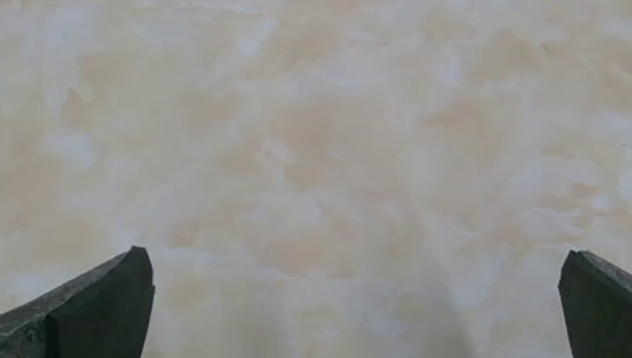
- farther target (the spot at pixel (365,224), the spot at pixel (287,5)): the spot at pixel (287,5)
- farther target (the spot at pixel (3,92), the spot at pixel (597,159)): the spot at pixel (3,92)
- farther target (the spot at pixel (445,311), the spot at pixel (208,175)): the spot at pixel (208,175)
